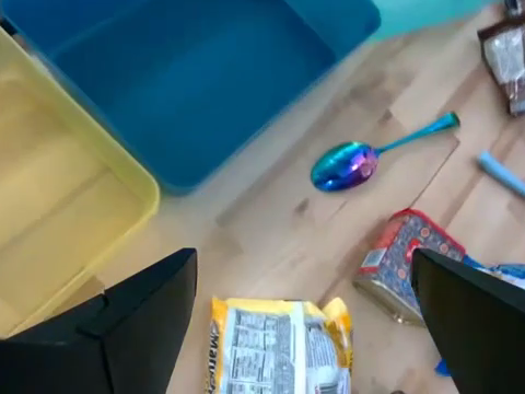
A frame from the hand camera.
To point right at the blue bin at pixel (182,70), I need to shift 9.7 centimetres left and 5.7 centimetres up.
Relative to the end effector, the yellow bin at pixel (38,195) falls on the left.
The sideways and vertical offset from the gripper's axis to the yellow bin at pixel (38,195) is 19.2 centimetres left and 3.3 centimetres down.
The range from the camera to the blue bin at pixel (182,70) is 32.8 centimetres.
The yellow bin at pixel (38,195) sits 27.0 centimetres from the camera.
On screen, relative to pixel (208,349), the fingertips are higher.
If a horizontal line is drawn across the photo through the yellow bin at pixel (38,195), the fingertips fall below it.
